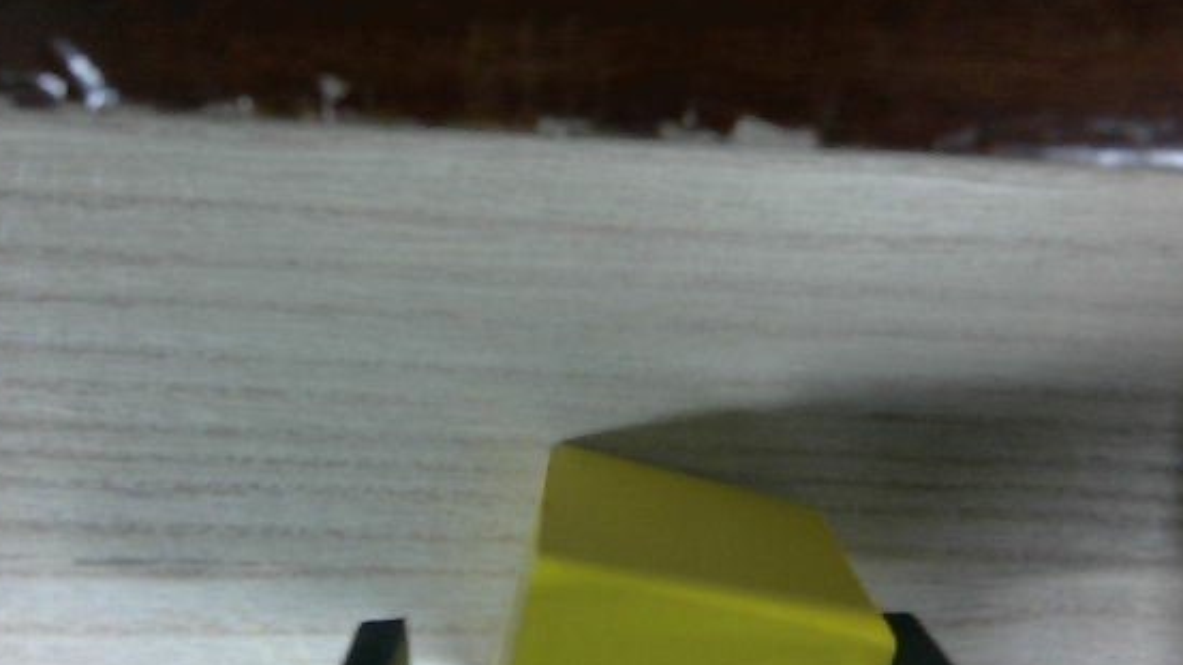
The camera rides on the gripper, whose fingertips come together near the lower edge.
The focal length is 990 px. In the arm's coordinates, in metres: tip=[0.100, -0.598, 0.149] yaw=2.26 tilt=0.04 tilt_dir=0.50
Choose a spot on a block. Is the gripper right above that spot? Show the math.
Block: at (689, 651)
Spot straight below the gripper: (632, 657)
Error right in the picture: about 0.006 m
Error up in the picture: about 0.016 m
Picture right, in the arm's axes = (cos(yaw), sin(yaw)) = (cos(2.26), sin(2.26)) = (-0.636, 0.772)
Picture up, in the arm's axes = (-sin(yaw), cos(yaw)) = (-0.772, -0.636)
Move = error right * picture right + error up * picture up = 0.006 * (-0.636, 0.772) + 0.016 * (-0.772, -0.636) = (-0.016, -0.006) m
Target = tip + move = (0.100, -0.598) + (-0.016, -0.006) = (0.084, -0.604) m
Length of the move = sqrt((-0.016)^2 + (-0.006)^2) = 0.017 m
Lined up (within 0.02 m)? 0.017 < 0.02, so yes
